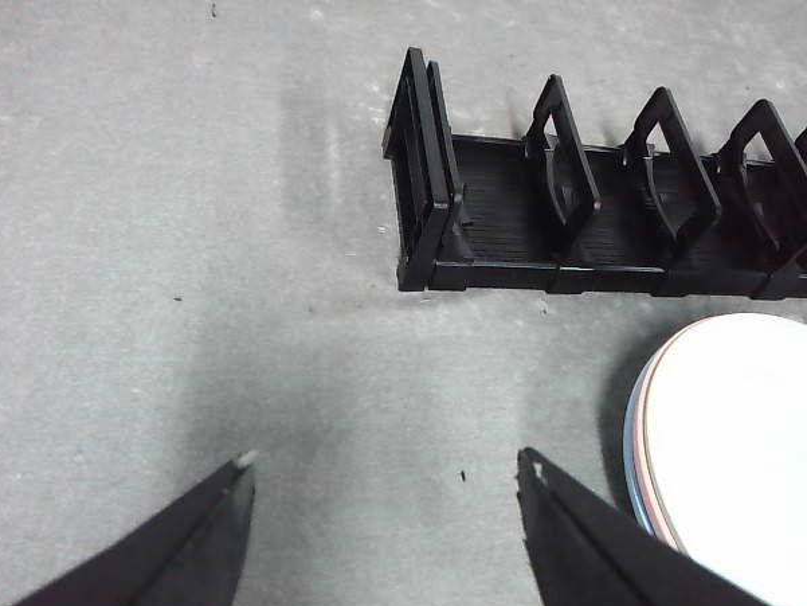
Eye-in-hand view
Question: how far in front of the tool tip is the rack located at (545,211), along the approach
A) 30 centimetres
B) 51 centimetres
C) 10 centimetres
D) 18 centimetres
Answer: A) 30 centimetres

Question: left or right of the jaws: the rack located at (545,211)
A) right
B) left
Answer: A) right

